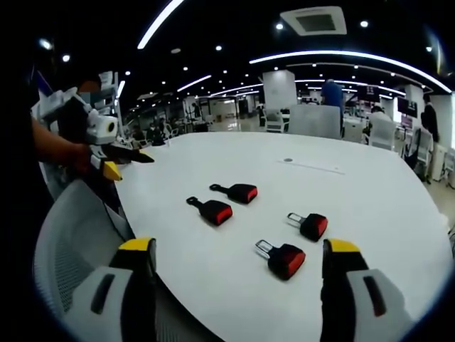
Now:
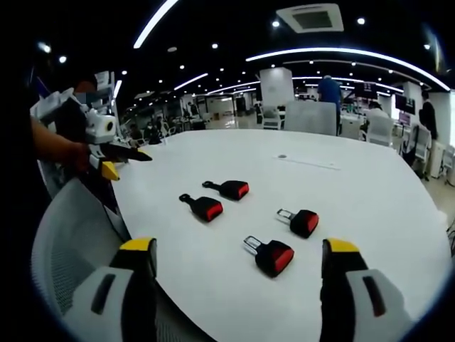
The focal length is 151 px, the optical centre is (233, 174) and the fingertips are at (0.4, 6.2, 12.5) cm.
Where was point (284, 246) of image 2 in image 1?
[296, 250]
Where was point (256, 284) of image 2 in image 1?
[268, 287]
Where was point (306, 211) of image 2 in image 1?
[315, 215]
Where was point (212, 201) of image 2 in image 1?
[221, 205]
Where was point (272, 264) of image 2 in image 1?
[284, 267]
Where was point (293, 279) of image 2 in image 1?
[303, 282]
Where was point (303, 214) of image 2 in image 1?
[312, 218]
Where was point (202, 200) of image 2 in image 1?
[210, 203]
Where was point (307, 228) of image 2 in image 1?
[317, 232]
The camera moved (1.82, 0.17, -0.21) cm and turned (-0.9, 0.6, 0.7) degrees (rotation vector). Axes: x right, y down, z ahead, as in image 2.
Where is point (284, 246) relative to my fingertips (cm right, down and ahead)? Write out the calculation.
In image 1: (296, 250)
Lens distortion: too large to triangulate
Depth by eye ~ 20.5 cm
Right of the camera ~ 7.8 cm
Down from the camera ~ 11.1 cm
From the fingertips = (right, down, depth) - fingertips = (7.8, 11.1, 20.5) - (0.4, 6.2, 12.5) = (7.4, 4.9, 8.0) cm
Is that point where the fingertips would close? no
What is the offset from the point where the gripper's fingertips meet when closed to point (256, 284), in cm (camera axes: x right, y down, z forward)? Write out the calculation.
In image 1: (268, 287)
Lens distortion: too large to triangulate
Depth by eye ~ 17.7 cm
Right of the camera ~ 3.3 cm
Down from the camera ~ 16.1 cm
From the fingertips = (right, down, depth) - fingertips = (3.3, 16.1, 17.7) - (0.4, 6.2, 12.5) = (2.9, 9.9, 5.2) cm
Is that point where the fingertips would close? no
